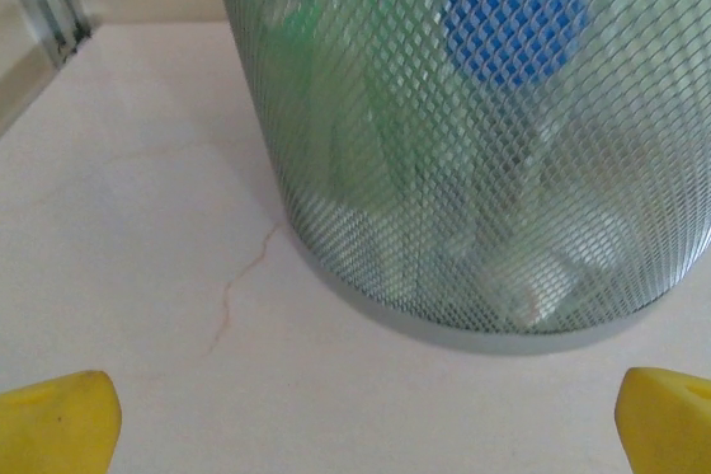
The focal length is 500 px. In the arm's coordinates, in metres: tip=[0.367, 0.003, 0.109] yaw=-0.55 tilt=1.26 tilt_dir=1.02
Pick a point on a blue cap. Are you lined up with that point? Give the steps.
Blue cap: at (513, 1)
Spot straight below the gripper: below the picture
Gap right in the picture ≈ 0.032 m
Gap up in the picture ≈ 0.057 m
Picture right, in the arm's axes = (cos(yaw), sin(yaw)) = (cos(-0.55), sin(-0.55)) = (0.853, -0.523)
Picture up, in the arm's axes = (-sin(yaw), cos(yaw)) = (0.523, 0.853)
Move = gap right * picture right + gap up * picture up = 0.032 * (0.853, -0.523) + 0.057 * (0.523, 0.853) = (0.057, 0.032) m
New position = tip + move = (0.367, 0.003) + (0.057, 0.032) = (0.424, 0.035) m
Distance to move = sqrt(0.057^2 + 0.032^2) = 0.065 m
Lined up (within 0.02 m)? 0.065 >= 0.02, so no
